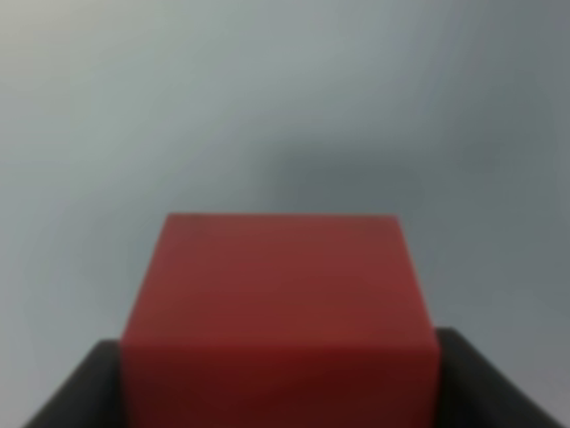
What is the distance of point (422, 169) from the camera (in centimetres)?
20.0

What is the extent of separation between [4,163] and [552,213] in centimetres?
13.6

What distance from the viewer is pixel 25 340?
0.208 m

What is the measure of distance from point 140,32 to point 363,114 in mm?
56

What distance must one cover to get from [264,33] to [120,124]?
1.60 inches

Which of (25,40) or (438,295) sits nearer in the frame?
(25,40)

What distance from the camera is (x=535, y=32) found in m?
0.190

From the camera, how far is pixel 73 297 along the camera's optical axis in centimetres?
20.5

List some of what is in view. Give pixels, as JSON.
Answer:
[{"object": "red cube", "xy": [280, 350]}]

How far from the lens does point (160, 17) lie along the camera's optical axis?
18.2 cm

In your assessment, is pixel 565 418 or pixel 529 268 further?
pixel 529 268

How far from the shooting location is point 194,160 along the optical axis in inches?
7.66

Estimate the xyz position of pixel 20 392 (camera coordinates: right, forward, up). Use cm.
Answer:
(-3.5, 10.6, -2.4)

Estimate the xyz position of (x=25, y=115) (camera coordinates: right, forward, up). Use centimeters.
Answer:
(-6.1, 18.7, 2.3)

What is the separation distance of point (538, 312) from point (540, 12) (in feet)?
0.255

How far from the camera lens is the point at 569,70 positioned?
19.4 centimetres

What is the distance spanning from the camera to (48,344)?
0.686ft

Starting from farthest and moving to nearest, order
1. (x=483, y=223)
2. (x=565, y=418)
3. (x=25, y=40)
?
1. (x=483, y=223)
2. (x=25, y=40)
3. (x=565, y=418)
